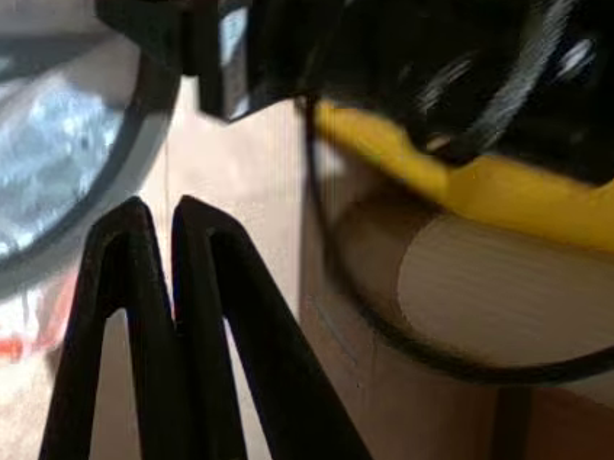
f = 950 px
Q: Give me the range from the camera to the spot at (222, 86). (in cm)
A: 32.8 centimetres
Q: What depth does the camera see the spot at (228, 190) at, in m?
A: 0.932 metres
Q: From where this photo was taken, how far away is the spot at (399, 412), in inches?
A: 47.1 inches
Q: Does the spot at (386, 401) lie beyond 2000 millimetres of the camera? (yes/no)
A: no
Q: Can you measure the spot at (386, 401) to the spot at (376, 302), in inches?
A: 7.4 inches
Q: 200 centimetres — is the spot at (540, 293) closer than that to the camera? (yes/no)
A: yes
